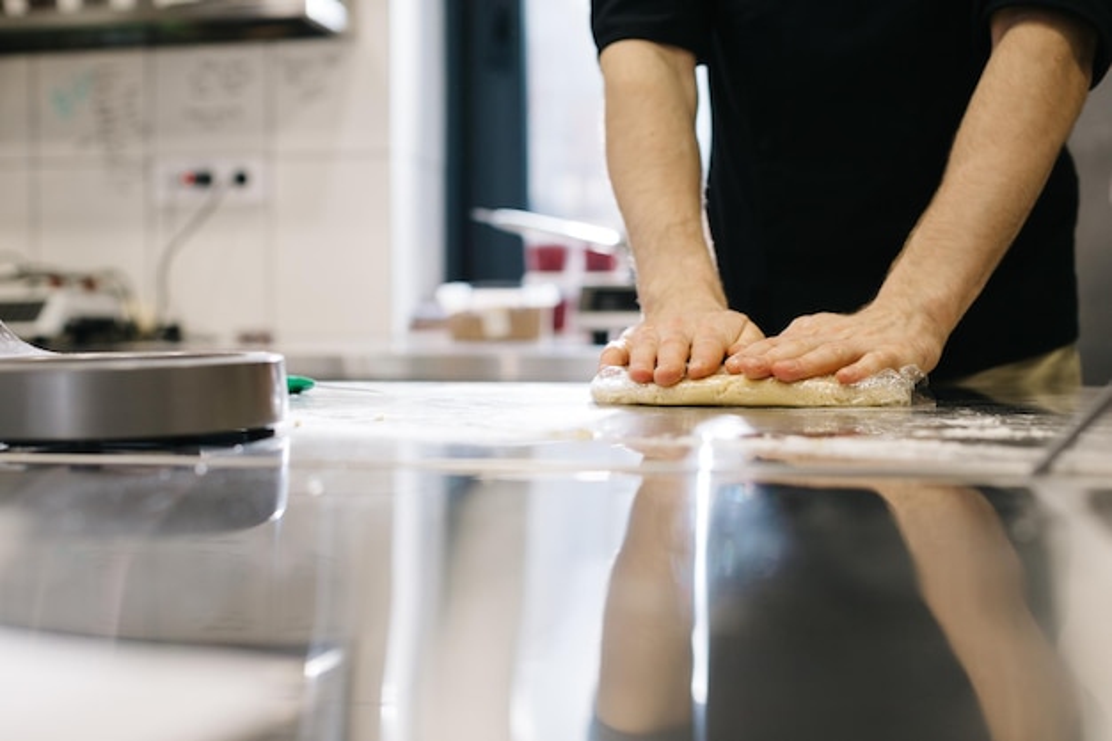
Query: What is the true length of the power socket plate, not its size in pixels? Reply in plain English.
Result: The longest side of the power socket plate is approximately 0.16 m.
